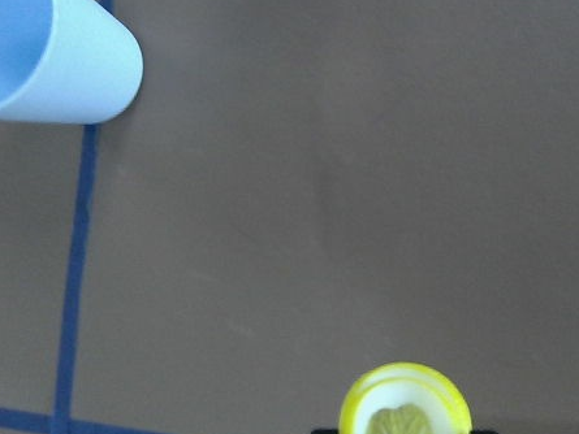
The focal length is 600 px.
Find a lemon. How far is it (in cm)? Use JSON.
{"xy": [402, 407], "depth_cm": 15.8}
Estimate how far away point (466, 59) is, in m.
0.286
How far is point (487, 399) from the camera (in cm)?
26.6
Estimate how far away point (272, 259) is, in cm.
29.4
